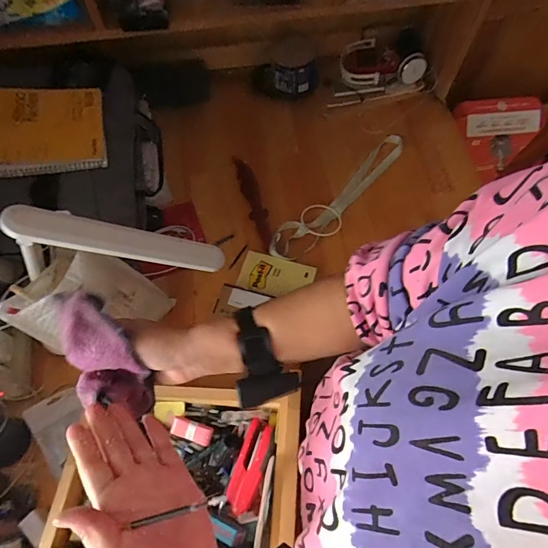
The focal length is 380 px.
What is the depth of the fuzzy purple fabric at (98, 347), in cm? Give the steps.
Endpoints: (98, 297), (137, 421)
Real size ~ 14.2 cm
Size in pixels = sqrt((137 - 98)**2 + (421 - 297)**2) = 130 px
Depth = focal length * real size / size in pixels = 380 * 14.2 / 130 = 41.5 cm
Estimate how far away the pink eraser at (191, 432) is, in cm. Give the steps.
Endpoints: (171, 423), (211, 438)
Real size ~ 6.7 cm
Size in pixels = sqrt((211 - 171)**2 + (438 - 423)**2) = 43 px
Depth = focal length * real size / size in pixels = 380 * 6.7 / 43 = 59.2 cm
